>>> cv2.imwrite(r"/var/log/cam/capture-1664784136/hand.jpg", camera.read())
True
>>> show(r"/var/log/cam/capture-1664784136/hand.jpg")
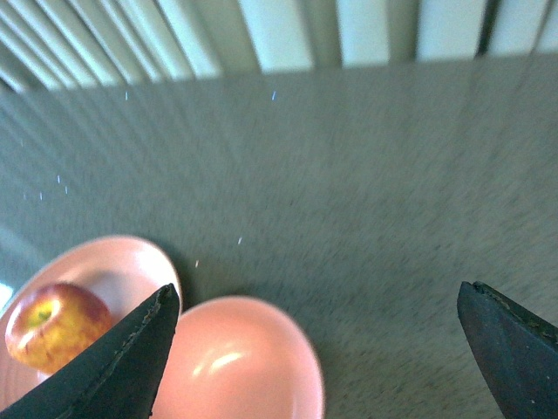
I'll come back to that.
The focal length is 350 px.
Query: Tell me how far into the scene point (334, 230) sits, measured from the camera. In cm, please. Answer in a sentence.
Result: It's roughly 33.6 cm from the lens.
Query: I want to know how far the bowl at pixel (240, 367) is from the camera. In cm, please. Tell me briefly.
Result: Somewhere near 28.4 cm.
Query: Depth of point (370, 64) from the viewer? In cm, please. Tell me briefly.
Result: 45.7 cm.
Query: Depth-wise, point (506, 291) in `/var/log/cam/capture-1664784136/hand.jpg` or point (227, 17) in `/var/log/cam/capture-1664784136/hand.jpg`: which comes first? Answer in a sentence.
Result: That's point (506, 291) in `/var/log/cam/capture-1664784136/hand.jpg`.
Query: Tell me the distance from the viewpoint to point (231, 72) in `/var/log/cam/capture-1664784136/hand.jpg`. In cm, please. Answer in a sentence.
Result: I'd say 53.4 cm.
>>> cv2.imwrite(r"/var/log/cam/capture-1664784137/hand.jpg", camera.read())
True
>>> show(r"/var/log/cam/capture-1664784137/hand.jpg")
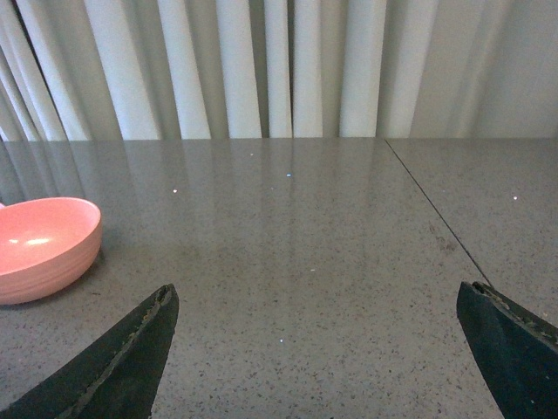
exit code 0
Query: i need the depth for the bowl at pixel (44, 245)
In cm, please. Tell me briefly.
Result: Estimated at 38.8 cm.
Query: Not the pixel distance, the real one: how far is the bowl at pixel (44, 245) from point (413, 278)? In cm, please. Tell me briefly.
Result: About 40.2 cm, straight-line.
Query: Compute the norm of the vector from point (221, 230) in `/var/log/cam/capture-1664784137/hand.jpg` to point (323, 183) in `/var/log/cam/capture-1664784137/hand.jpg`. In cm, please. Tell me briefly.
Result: Somewhere around 18.8 cm.
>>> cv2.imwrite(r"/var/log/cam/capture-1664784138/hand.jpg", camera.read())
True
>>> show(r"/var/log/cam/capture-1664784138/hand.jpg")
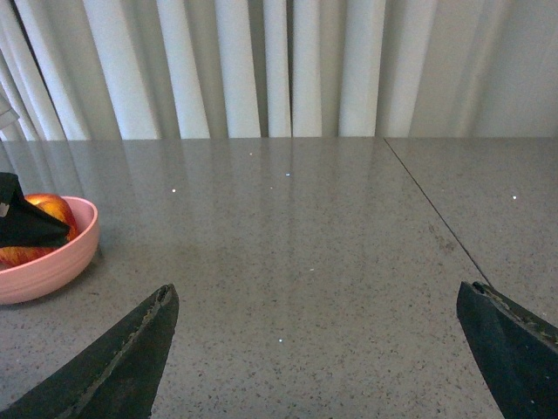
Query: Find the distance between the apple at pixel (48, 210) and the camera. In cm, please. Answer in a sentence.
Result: It's 34.5 cm away.
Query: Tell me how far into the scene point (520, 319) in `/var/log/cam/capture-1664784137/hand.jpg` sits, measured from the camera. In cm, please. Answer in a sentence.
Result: It's about 8.0 cm away.
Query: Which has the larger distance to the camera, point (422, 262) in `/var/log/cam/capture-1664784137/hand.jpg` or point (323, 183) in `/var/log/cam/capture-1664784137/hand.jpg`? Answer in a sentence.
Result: Point (323, 183) in `/var/log/cam/capture-1664784137/hand.jpg` is farther.
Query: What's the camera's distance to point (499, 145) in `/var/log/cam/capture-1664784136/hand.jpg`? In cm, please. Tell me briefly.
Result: Approximately 34.0 cm.
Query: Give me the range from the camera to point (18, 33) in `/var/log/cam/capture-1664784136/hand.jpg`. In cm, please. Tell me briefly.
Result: Close to 59.2 cm.
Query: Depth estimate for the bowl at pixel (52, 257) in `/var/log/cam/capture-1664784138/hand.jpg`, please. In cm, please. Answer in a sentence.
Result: I'd say 29.4 cm.
